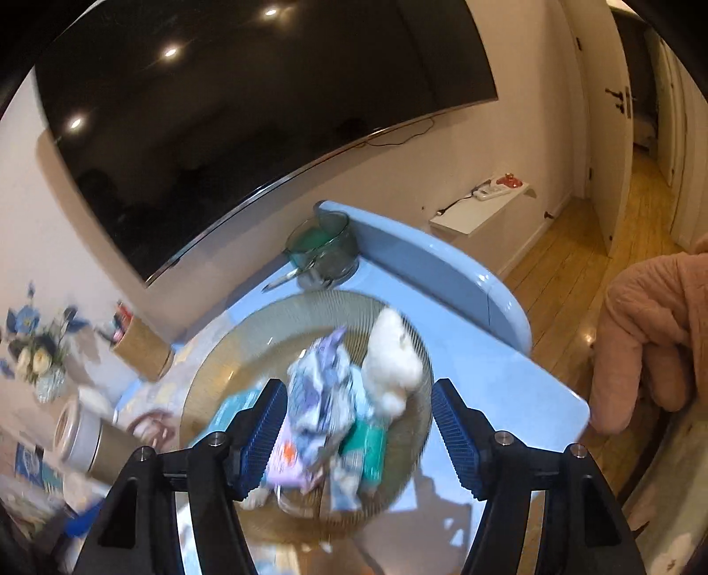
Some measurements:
(1) Estimate depth: the round ribbed tray at x=213, y=367. Measure in cm. Just the number.
Solution: 29.8
(2) please estimate depth for the white plush toy at x=392, y=367
Measure in cm. Just the number.
Solution: 20.2
(3) Between point x=285, y=492 and the woven pen holder at x=142, y=350, which is nearer the lens?
Solution: point x=285, y=492
(4) distance camera the blue-white patterned cloth at x=321, y=389
Measure in cm. Just the number.
Solution: 21.0
